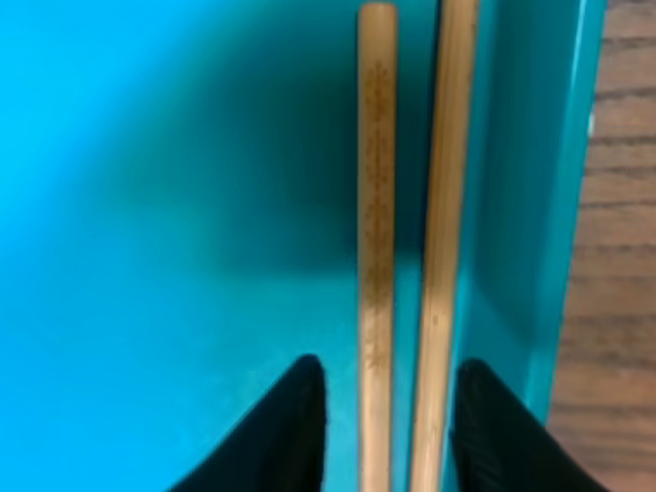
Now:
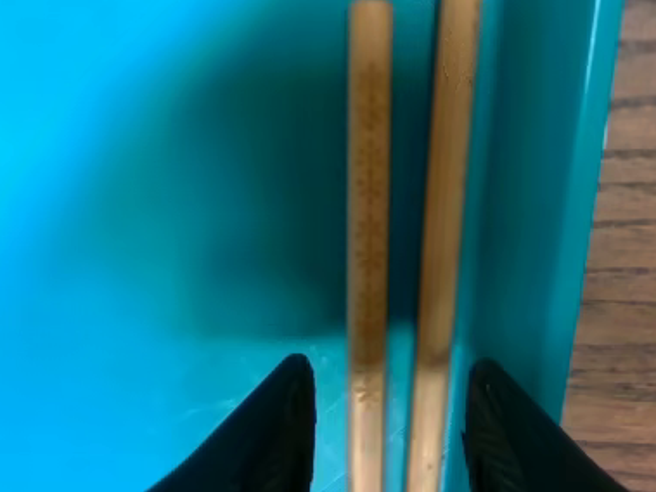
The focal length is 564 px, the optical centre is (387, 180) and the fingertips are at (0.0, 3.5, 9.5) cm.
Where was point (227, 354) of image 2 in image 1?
[248, 323]
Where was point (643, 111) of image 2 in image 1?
[625, 102]
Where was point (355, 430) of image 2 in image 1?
[365, 394]
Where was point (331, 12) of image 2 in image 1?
[336, 10]
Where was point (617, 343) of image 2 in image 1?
[603, 315]
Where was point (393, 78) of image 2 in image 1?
[398, 73]
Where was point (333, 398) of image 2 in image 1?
[346, 363]
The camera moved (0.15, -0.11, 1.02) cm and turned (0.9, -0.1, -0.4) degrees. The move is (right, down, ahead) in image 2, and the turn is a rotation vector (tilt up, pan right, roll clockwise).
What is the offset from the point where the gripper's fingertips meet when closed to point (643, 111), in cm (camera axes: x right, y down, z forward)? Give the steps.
In image 1: (625, 102)
Lens distortion: small
With the camera's turn undone = (625, 102) rotated by (-0.9, 0.1, 0.4) degrees = (626, 113)
Disparity in x = 626 - 643 = -17 px
Pixels from centre = 626 - 387 = 239 px
Depth = (focal length * move right - pixels from centre * move ahead) / disparity = (564 * 0.15 - 239 * 1.02) / (-17) = (84.6 - 243.78) / (-17) = -159.18 / (-17) = 9.4 cm
Right of the camera = (x - centre x) * depth / focal length = (643 - 387) * 9.4 / 564 = 4.3 cm
Down from the camera = (y - centre y) * depth / focal length = (111 - 180) * 9.4 / 564 = -1.2 cm
Offset = (right, down, depth) - fingertips = (4.3, -1.2, 9.4) - (0.0, 3.5, 9.5) = (4.3, -4.7, -0.1) cm
If I closed now, would that point be between the fingertips? no
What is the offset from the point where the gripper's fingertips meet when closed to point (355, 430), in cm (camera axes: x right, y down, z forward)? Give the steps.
In image 1: (365, 394)
Lens distortion: small
With the camera's turn undone = (365, 394) rotated by (-0.9, 0.1, 0.4) degrees = (364, 404)
Disparity in y = 404 - 430 = -26 px
Pixels from centre = 404 - 180 = 224 px
Depth = (focal length * move down - pixels from centre * move ahead) / disparity = (564 * (-0.11) - 224 * 1.02) / (-26) = (-62.04 - 228.48) / (-26) = -290.52 / (-26) = 11.2 cm
Right of the camera = (x - centre x) * depth / focal length = (355 - 387) * 11.2 / 564 = -0.6 cm
Down from the camera = (y - centre y) * depth / focal length = (430 - 180) * 11.2 / 564 = 5.0 cm
Offset = (right, down, depth) - fingertips = (-0.6, 5.0, 11.2) - (0.0, 3.5, 9.5) = (-0.6, 1.5, 1.7) cm
If I closed now, would that point be between the fingertips? no
